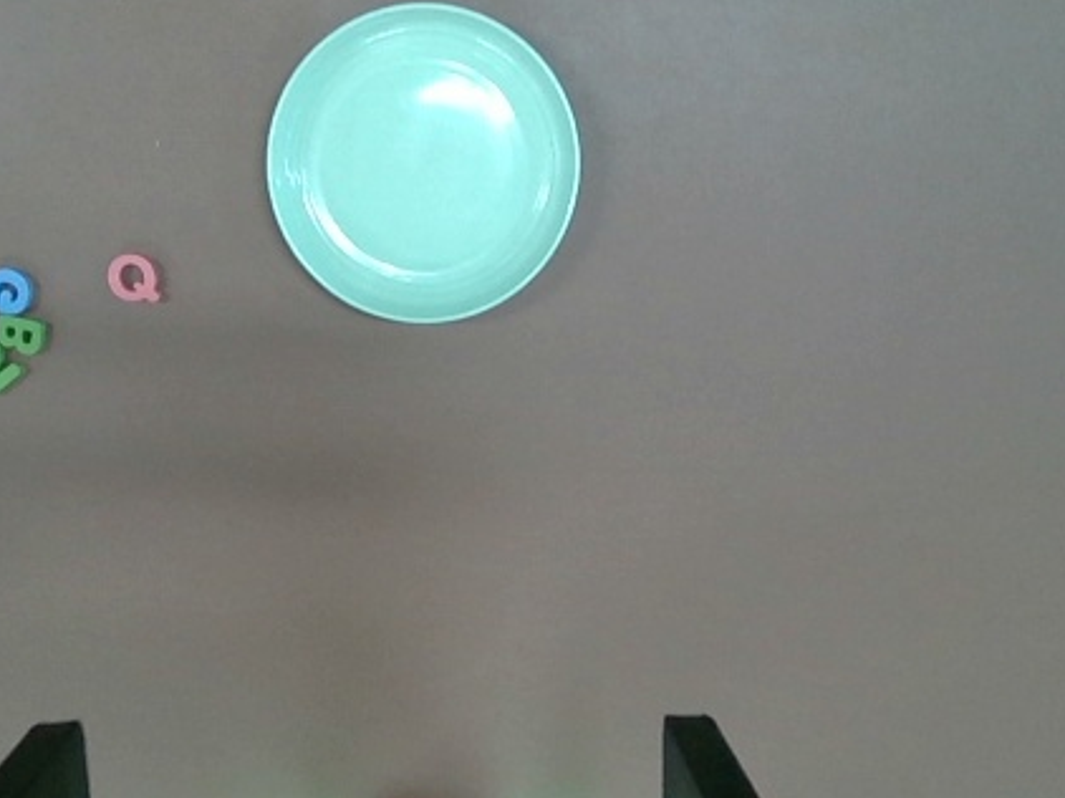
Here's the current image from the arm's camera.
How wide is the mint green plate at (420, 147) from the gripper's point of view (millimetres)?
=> Roughly 197 mm.
